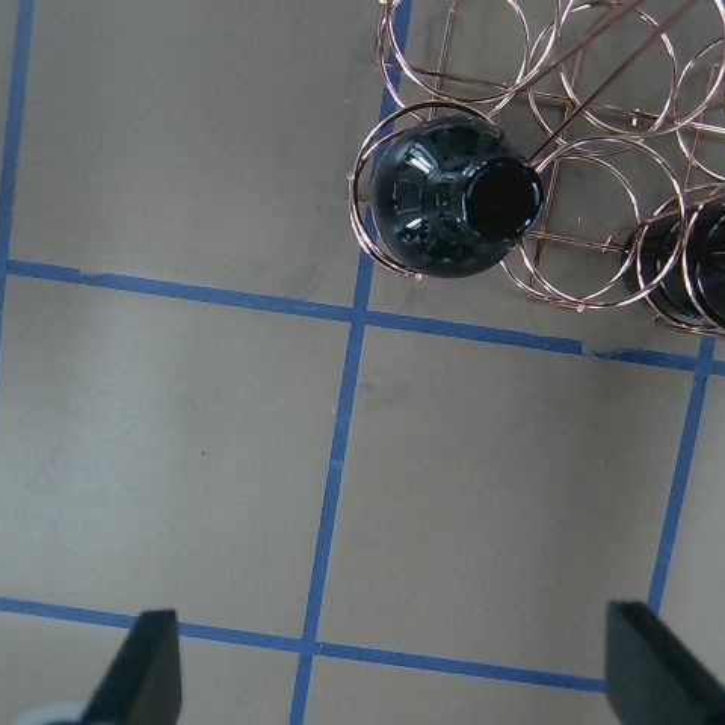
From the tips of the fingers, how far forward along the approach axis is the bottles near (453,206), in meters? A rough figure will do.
0.08
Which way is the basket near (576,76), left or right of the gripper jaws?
right
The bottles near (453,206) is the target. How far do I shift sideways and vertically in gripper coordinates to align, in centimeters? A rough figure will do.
right by 3 / up by 10
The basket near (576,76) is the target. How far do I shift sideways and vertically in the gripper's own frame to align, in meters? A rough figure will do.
right by 0.14 / up by 0.21
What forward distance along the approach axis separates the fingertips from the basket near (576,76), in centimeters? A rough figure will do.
32
